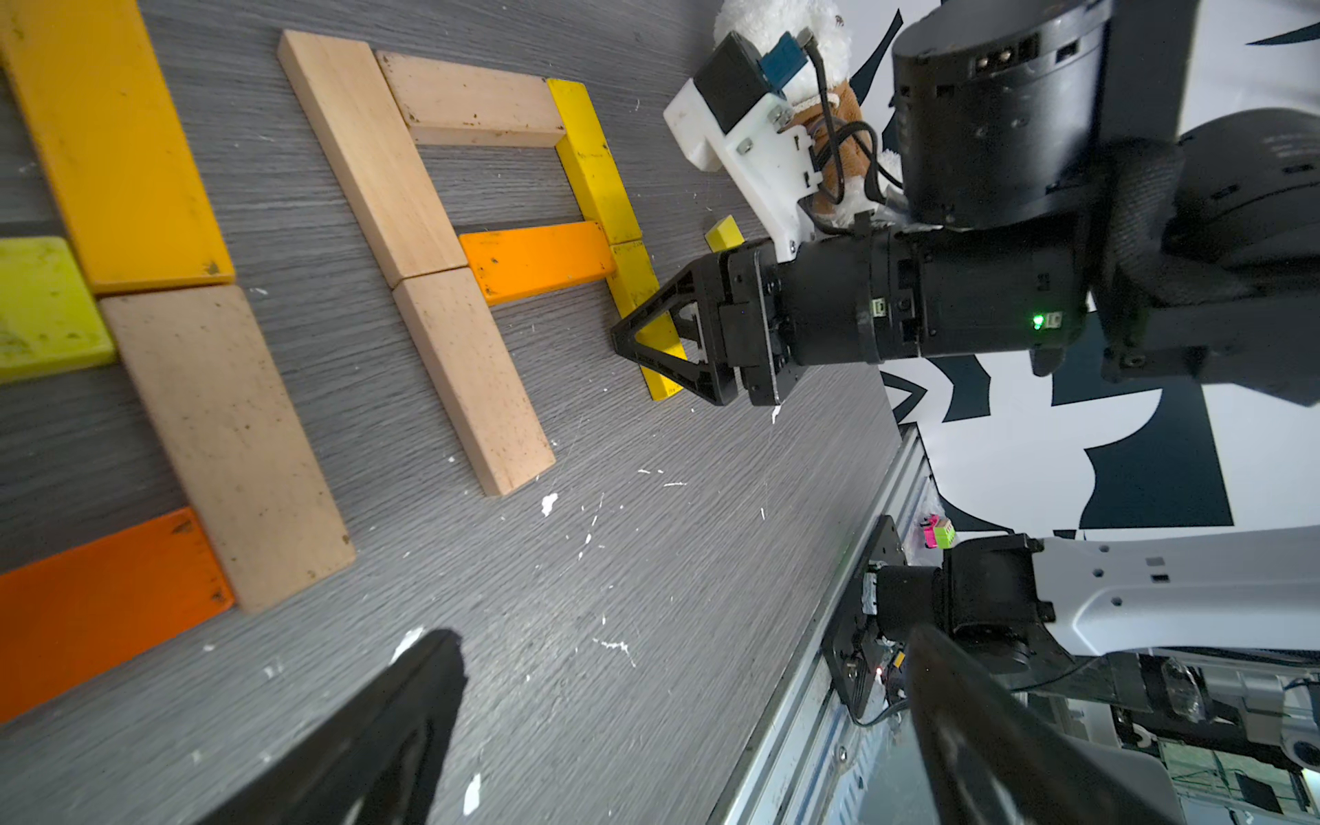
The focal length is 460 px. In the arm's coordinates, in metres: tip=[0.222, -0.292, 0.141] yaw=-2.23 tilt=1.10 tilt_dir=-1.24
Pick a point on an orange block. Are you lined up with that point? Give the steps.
Orange block: at (139, 599)
Going straight down, the gripper lands at: (430, 626)
Gap right in the picture: about -0.078 m
Gap up in the picture: about 0.011 m
Picture right, in the arm's axes = (cos(yaw), sin(yaw)) = (cos(-2.23), sin(-2.23)) = (-0.612, -0.790)
Picture up, in the arm's axes = (-sin(yaw), cos(yaw)) = (0.790, -0.612)
Move = gap right * picture right + gap up * picture up = -0.078 * (-0.612, -0.790) + 0.011 * (0.790, -0.612) = (0.056, 0.055) m
Target = tip + move = (0.222, -0.292) + (0.056, 0.055) = (0.278, -0.237) m
Distance to move = sqrt(0.056^2 + 0.055^2) = 0.078 m
Lined up (within 0.02 m)? 0.078 >= 0.02, so no
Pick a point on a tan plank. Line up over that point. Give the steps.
Tan plank: at (194, 353)
Going straight down, the gripper lands at: (430, 626)
Gap right in the picture: about -0.085 m
Gap up in the picture: about 0.072 m
Picture right, in the arm's axes = (cos(yaw), sin(yaw)) = (cos(-2.23), sin(-2.23)) = (-0.612, -0.790)
Picture up, in the arm's axes = (-sin(yaw), cos(yaw)) = (0.790, -0.612)
Move = gap right * picture right + gap up * picture up = -0.085 * (-0.612, -0.790) + 0.072 * (0.790, -0.612) = (0.109, 0.023) m
Target = tip + move = (0.222, -0.292) + (0.109, 0.023) = (0.331, -0.269) m
Distance to move = sqrt(0.109^2 + 0.023^2) = 0.111 m
Lined up already (within 0.02 m)? 0.111 >= 0.02, so no
